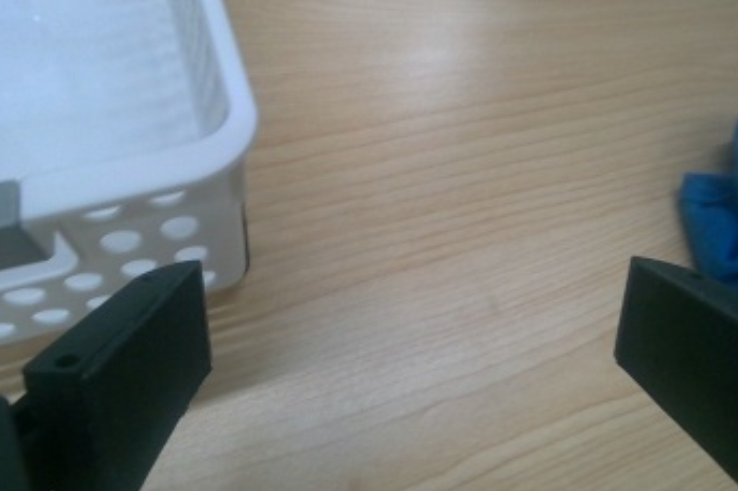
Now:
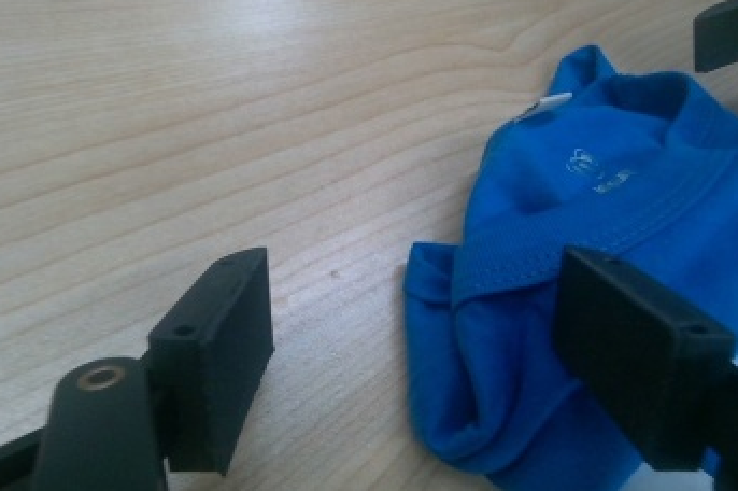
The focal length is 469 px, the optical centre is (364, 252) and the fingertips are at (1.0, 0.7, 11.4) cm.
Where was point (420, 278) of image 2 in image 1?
[696, 190]
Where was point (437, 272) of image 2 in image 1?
[711, 187]
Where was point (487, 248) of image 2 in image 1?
out of view
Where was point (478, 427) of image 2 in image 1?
out of view
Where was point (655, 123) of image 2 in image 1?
out of view
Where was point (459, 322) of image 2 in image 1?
out of view
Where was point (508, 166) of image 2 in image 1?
out of view
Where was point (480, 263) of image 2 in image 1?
out of view
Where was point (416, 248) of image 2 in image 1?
[688, 176]
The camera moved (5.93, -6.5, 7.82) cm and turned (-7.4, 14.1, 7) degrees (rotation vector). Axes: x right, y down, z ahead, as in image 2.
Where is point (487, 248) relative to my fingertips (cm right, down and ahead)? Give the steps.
Match in image 1: out of view, so can't triangulate
Estimated depth ≈ 9.8 cm
Right of the camera = (x − centre x) × depth ÷ focal length = (487 − 364) × 9.8 ÷ 469 = 2.6 cm
Down from the camera = (y − centre y) × depth ÷ focal length = (248 − 252) × 9.8 ÷ 469 = -0.1 cm
Offset = (right, down, depth) − fingertips = (2.6, -0.1, 9.8) − (1.0, 0.7, 11.4) = (1.6, -0.8, -1.6) cm
Would the fingertips close on that exact spot? maybe
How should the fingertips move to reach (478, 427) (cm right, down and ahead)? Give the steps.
Match in image 1: out of view, so can't triangulate
Estimated depth ≈ 9.0 cm
Right of the camera = (x − centre x) × depth ÷ focal length = (478 − 364) × 9.0 ÷ 469 = 2.2 cm
Down from the camera = (y − centre y) × depth ÷ focal length = (427 − 252) × 9.0 ÷ 469 = 3.4 cm
Offset = (right, down, depth) − fingertips = (2.2, 3.4, 9.0) − (1.0, 0.7, 11.4) = (1.2, 2.7, -2.4) cm
Would the fingertips close on that exact spot? no
